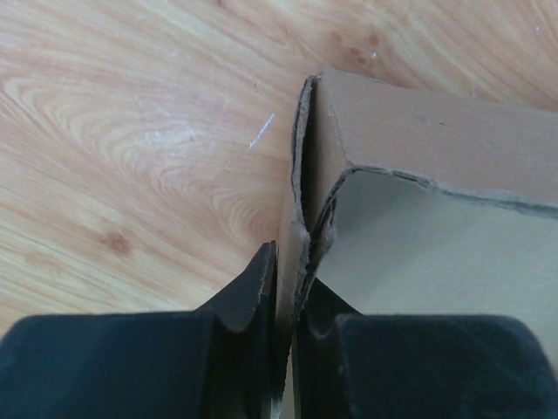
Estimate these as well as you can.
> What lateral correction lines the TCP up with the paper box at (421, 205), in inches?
2.9 inches right
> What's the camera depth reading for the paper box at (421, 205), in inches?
7.2 inches
